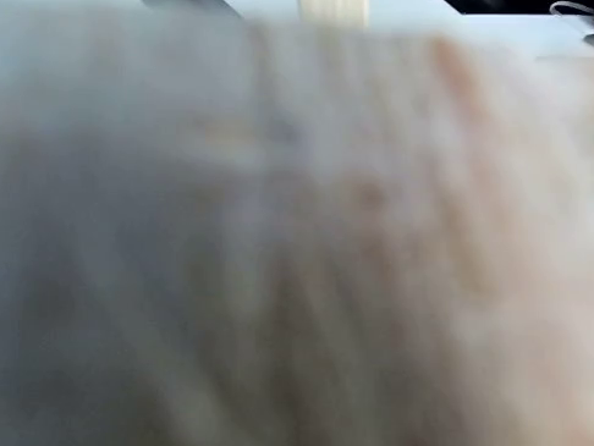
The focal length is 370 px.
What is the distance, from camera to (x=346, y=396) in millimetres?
63

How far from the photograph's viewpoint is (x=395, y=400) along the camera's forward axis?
2.46 inches

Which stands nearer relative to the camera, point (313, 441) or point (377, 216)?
point (313, 441)

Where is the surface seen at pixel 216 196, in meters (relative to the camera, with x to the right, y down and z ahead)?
(-0.018, -0.006, 0.087)

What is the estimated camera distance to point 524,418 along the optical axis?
0.060m

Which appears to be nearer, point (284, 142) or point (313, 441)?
point (313, 441)

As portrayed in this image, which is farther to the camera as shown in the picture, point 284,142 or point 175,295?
point 284,142

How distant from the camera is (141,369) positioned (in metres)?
0.067

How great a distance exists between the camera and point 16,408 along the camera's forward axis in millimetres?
60

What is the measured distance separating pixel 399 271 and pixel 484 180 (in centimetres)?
3.7

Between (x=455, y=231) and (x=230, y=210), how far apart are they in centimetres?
5.1

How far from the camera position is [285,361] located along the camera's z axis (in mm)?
67

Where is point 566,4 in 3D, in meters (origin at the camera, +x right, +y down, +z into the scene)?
(0.589, -0.480, 0.769)

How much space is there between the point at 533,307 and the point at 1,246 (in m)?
0.108

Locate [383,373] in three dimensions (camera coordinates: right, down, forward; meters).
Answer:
(0.015, 0.027, 0.064)

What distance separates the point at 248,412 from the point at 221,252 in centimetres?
3.2

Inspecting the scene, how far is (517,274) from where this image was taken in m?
0.076

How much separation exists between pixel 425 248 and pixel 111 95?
82 millimetres

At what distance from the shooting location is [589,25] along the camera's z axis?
0.712 metres

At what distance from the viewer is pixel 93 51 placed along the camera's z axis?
10.0cm
